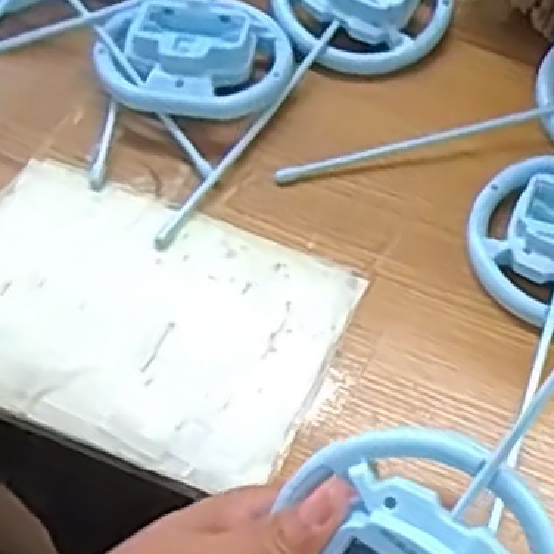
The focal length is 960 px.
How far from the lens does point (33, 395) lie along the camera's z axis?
0.455 metres

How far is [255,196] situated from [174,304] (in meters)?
0.080

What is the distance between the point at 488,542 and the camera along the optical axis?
1.010 ft

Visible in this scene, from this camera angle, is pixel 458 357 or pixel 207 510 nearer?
pixel 207 510

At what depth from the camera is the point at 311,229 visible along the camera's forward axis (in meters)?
0.508

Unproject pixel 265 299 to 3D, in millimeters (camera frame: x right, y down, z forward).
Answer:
(-5, 12, 479)

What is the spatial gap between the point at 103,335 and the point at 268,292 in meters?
0.082

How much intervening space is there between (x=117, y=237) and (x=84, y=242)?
0.016 metres

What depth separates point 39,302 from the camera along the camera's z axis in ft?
1.596

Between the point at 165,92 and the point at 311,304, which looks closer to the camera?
the point at 311,304

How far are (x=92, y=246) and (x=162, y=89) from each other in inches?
3.81

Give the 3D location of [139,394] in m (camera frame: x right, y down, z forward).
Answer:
(-0.063, 0.055, 0.451)

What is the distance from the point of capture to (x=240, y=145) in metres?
0.538

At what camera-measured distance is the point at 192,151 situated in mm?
539

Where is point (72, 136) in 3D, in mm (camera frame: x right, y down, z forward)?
(-113, -77, 564)

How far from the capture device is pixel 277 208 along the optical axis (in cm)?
51.8

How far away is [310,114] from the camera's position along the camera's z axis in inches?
22.17

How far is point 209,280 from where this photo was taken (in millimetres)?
487

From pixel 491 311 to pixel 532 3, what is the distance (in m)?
0.200

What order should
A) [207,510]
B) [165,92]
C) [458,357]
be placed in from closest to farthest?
[207,510] < [458,357] < [165,92]

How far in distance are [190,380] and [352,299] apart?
90 millimetres

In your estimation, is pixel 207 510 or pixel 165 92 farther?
pixel 165 92

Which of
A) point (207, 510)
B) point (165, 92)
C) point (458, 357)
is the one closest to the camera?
point (207, 510)
